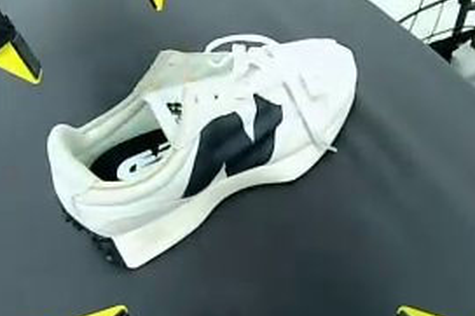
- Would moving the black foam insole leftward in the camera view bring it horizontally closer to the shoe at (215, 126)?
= no
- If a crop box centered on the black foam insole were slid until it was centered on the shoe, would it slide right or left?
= right
